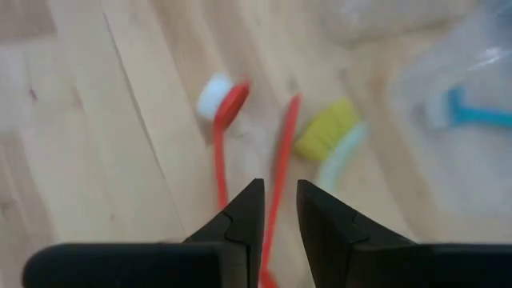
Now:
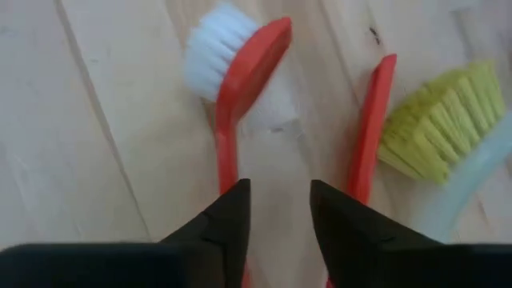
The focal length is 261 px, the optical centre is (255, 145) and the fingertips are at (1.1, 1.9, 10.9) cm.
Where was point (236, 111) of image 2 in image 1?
[223, 126]
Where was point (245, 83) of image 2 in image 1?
[227, 112]
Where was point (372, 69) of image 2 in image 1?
[288, 103]
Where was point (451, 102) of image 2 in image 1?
[329, 120]
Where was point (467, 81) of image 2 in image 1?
[338, 109]
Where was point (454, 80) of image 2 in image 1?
[331, 109]
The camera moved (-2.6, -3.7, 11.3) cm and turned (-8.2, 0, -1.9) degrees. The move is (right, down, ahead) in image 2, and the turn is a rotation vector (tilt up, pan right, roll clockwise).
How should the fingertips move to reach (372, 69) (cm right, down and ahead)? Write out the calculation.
Same point in image 1: (288, 103)
Lens distortion: small
With the camera's turn undone = (288, 103) rotated by (8.2, 0, 1.9) degrees = (291, 65)
Parallax in x = 291 - 372 = -81 px
Pixels from centre = 291 - 255 = 36 px
Depth = (focal length * move right - pixels from centre * move ahead) / parallax = (261 * (-2.6) - 36 * 11.3) / (-81) = (-678.6 - 406.8) / (-81) = -1085.4 / (-81) = 13.4 cm
Right of the camera = (x - centre x) * depth / focal length = (372 - 255) * 13.4 / 261 = 6.0 cm
Down from the camera = (y - centre y) * depth / focal length = (69 - 145) * 13.4 / 261 = -3.9 cm
From the fingertips = (right, down, depth) - fingertips = (6.0, -3.9, 13.4) - (1.1, 1.9, 10.9) = (4.9, -5.8, 2.5) cm
Would closing now pinch that exact spot? no
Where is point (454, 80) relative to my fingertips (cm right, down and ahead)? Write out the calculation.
Same point in image 1: (331, 109)
Lens distortion: small
With the camera's turn undone = (331, 109) rotated by (8.2, 0, 1.9) degrees = (335, 73)
Parallax in x = 335 - 454 = -119 px
Pixels from centre = 335 - 255 = 80 px
Depth = (focal length * move right - pixels from centre * move ahead) / parallax = (261 * (-2.6) - 80 * 11.3) / (-119) = (-678.6 - 904) / (-119) = -1582.6 / (-119) = 13.3 cm
Right of the camera ≈ 10.3 cm
Down from the camera ≈ -3.4 cm
From the fingertips = (right, down, depth) - fingertips = (10.3, -3.4, 13.3) - (1.1, 1.9, 10.9) = (9.2, -5.3, 2.4) cm
Would closing now pinch that exact spot? no
